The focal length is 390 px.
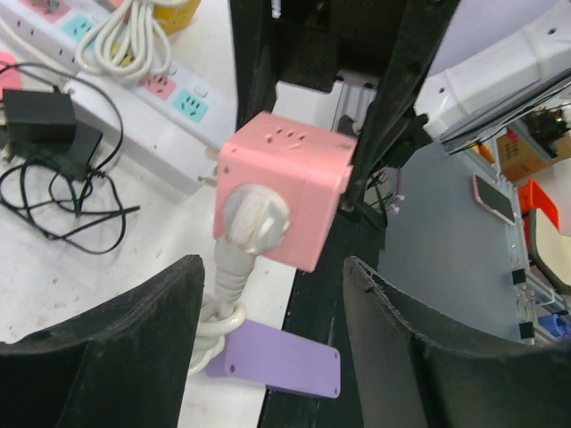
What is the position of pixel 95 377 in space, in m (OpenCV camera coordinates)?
(-0.033, 0.028, 0.066)

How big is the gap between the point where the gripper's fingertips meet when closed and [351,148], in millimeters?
87

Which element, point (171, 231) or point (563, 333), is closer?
point (171, 231)

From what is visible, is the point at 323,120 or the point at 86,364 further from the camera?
the point at 323,120

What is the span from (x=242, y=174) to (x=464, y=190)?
75.9 cm

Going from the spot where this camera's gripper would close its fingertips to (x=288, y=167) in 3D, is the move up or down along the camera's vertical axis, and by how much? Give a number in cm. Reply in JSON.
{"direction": "up", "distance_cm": 4.0}

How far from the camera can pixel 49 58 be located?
15.57 inches

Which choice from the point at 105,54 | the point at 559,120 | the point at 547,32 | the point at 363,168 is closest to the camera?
the point at 363,168

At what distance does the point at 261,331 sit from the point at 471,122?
24.59 inches

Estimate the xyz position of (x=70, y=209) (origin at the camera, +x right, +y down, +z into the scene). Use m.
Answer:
(-0.193, -0.004, 0.346)

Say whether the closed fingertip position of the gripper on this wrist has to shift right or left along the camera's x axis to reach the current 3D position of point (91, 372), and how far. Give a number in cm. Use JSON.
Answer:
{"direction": "left", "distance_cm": 2.8}

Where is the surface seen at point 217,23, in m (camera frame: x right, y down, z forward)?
(-0.101, -0.282, 0.573)

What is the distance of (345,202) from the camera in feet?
0.736

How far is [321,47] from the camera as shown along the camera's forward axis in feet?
0.751

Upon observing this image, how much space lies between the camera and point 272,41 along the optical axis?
222 mm

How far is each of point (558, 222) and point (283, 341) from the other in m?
2.470

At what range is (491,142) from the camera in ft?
3.460

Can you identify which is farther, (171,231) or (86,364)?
(171,231)

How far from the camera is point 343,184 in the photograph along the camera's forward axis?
0.186 meters

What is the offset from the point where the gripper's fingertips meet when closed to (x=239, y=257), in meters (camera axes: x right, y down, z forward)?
(-0.016, 0.001, 0.026)

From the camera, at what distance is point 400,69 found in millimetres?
194

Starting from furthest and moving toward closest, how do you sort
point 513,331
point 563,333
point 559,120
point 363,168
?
point 559,120, point 563,333, point 513,331, point 363,168

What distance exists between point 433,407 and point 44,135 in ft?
1.164

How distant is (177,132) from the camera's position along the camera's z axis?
1.361 feet

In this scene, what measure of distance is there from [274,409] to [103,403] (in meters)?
0.355

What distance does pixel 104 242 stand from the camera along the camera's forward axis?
1.166ft

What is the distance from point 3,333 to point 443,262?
0.622 m
